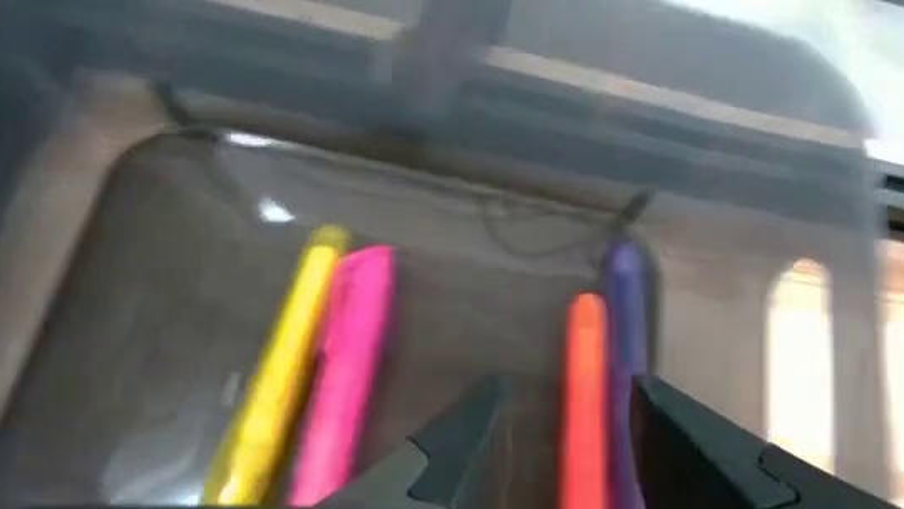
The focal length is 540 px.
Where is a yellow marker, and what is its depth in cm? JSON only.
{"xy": [251, 446], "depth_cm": 13.9}
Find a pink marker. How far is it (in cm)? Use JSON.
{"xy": [364, 278], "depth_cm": 16.0}
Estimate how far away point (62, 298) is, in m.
0.150
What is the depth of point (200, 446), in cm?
14.7
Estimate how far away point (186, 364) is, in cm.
15.2
